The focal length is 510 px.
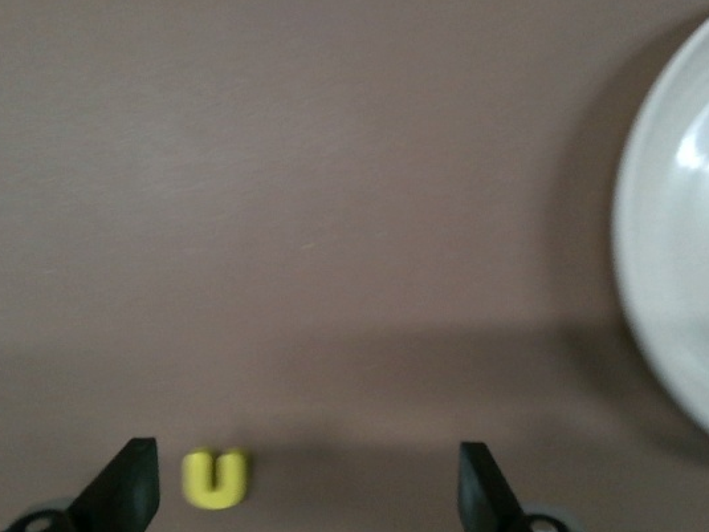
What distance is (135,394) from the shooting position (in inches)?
8.72

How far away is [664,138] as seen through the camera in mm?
198

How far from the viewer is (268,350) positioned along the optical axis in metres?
0.219

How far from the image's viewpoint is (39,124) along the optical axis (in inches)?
8.63

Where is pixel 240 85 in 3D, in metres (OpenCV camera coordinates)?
(-0.048, -0.077, 0.216)

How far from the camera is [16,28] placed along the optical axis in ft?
0.717

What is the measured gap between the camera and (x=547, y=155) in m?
0.213

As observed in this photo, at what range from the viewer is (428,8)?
21.3cm

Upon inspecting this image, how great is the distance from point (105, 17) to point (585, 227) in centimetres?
22.2

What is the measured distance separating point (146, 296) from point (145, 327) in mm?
13

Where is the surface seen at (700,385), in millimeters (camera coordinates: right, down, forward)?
(135, 47, 201)

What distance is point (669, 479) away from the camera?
21.6cm

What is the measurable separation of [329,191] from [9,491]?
0.639ft

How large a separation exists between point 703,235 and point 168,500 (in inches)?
9.85

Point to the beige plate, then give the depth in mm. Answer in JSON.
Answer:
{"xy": [689, 345], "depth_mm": 205}
